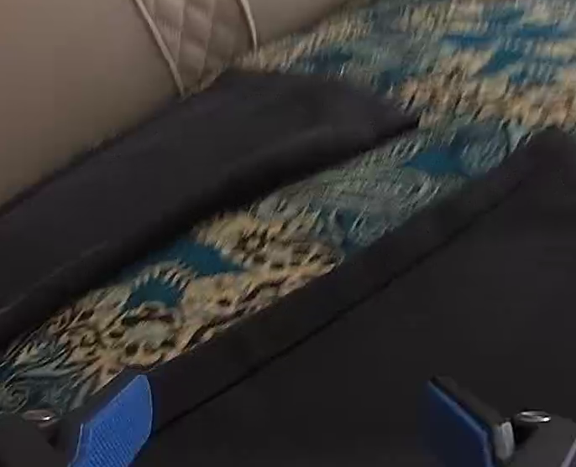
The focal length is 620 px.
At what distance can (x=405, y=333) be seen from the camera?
208 mm

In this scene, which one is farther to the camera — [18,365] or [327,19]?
[327,19]

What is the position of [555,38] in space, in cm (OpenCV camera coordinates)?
(16.6, -12.1, 35.2)

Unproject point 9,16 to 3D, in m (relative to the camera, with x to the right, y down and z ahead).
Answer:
(-0.219, -0.171, 0.440)

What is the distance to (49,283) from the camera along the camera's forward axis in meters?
0.29

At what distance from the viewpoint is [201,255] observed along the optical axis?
278 millimetres

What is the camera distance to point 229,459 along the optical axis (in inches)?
7.44

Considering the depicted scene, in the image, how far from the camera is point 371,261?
0.774 ft

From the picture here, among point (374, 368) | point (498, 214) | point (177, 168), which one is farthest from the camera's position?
point (177, 168)

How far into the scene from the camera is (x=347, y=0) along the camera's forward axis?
1.815ft

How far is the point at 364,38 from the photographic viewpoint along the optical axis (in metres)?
0.43

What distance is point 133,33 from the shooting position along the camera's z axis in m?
0.48

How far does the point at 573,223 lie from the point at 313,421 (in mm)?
124

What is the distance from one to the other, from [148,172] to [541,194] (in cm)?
21.8

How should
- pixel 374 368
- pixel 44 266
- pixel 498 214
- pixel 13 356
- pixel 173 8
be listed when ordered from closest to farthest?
pixel 374 368 → pixel 498 214 → pixel 13 356 → pixel 44 266 → pixel 173 8

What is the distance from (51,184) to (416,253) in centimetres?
28.8

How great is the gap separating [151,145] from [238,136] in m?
0.08

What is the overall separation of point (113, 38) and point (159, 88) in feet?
0.19

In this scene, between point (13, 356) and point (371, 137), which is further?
point (371, 137)

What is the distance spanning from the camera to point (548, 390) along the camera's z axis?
7.03 inches

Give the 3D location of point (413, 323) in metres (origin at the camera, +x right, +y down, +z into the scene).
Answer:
(0.043, 0.031, 0.210)

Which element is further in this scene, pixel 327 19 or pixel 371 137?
pixel 327 19

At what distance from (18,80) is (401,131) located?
12.31 inches
